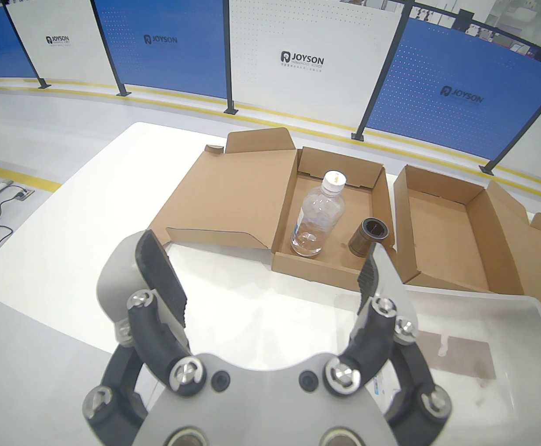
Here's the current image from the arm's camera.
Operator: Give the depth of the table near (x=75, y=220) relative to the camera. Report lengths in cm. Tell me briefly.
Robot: The distance between the lens and the table near (x=75, y=220) is 43.1 centimetres.
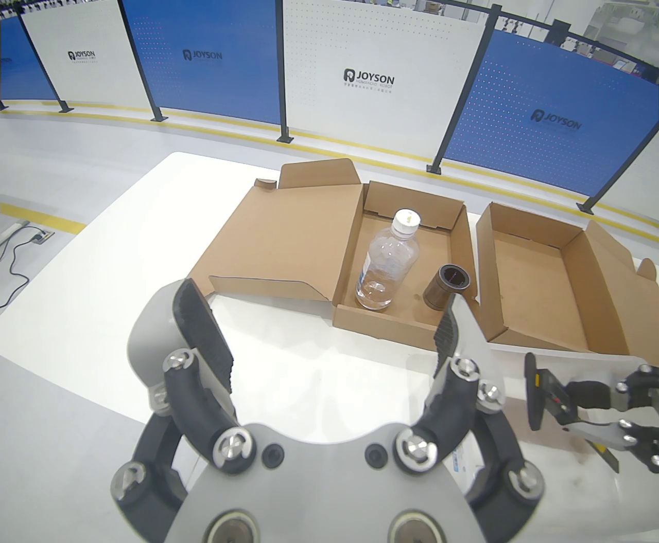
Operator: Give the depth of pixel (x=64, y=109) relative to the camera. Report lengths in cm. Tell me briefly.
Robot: The distance between the lens and pixel (x=64, y=109) is 267.1 centimetres.
